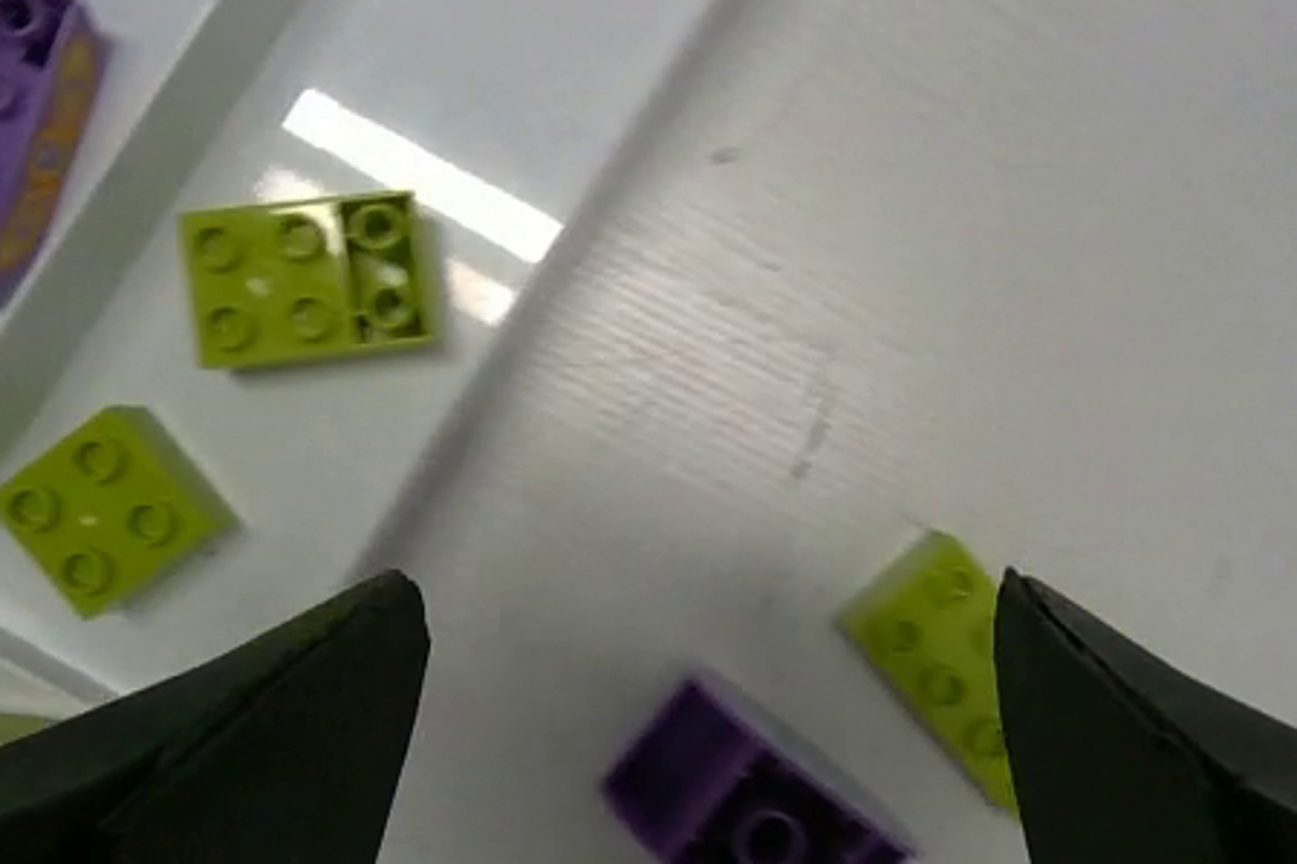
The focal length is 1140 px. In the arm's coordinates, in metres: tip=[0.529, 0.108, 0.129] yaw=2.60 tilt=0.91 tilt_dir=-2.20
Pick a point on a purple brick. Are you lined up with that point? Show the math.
Purple brick: at (717, 790)
Going straight down, the gripper lands at: (672, 555)
Error right in the image: about 0.007 m
Error up in the image: about -0.043 m
Image right, in the arm's axes = (cos(yaw), sin(yaw)) = (cos(2.60), sin(2.60)) = (-0.857, 0.516)
Image up, in the arm's axes = (-sin(yaw), cos(yaw)) = (-0.516, -0.857)
Move = error right * image right + error up * image up = 0.007 * (-0.857, 0.516) + (-0.043) * (-0.516, -0.857) = (0.016, 0.040) m
Goal = tip + move = (0.529, 0.108) + (0.016, 0.040) = (0.545, 0.148) m
Length of the move = sqrt(0.016^2 + 0.040^2) = 0.043 m
Lined up (within 0.02 m)? 0.043 >= 0.02, so no
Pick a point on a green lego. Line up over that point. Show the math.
Green lego: at (108, 510)
Going straight down, the gripper lands at: (672, 555)
Error right in the image: about -0.115 m
Error up in the image: about 0.010 m
Image right, in the arm's axes = (cos(yaw), sin(yaw)) = (cos(2.60), sin(2.60)) = (-0.857, 0.516)
Image up, in the arm's axes = (-sin(yaw), cos(yaw)) = (-0.516, -0.857)
Move = error right * image right + error up * image up = -0.115 * (-0.857, 0.516) + 0.010 * (-0.516, -0.857) = (0.093, -0.068) m
Goal = tip + move = (0.529, 0.108) + (0.093, -0.068) = (0.622, 0.040) m
Length of the move = sqrt(0.093^2 + (-0.068)^2) = 0.115 m
Lined up to begin with (within 0.02 m)? 0.115 >= 0.02, so no
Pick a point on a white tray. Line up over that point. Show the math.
White tray: at (475, 56)
Going straight down, the gripper lands at: (672, 555)
Error right in the image: about -0.045 m
Error up in the image: about 0.111 m
Image right, in the arm's axes = (cos(yaw), sin(yaw)) = (cos(2.60), sin(2.60)) = (-0.857, 0.516)
Image up, in the arm's axes = (-sin(yaw), cos(yaw)) = (-0.516, -0.857)
Move = error right * image right + error up * image up = -0.045 * (-0.857, 0.516) + 0.111 * (-0.516, -0.857) = (-0.019, -0.118) m
Goal = tip + move = (0.529, 0.108) + (-0.019, -0.118) = (0.510, -0.010) m
Length of the move = sqrt((-0.019)^2 + (-0.118)^2) = 0.120 m
Lined up to begin with (within 0.02 m)? 0.120 >= 0.02, so no
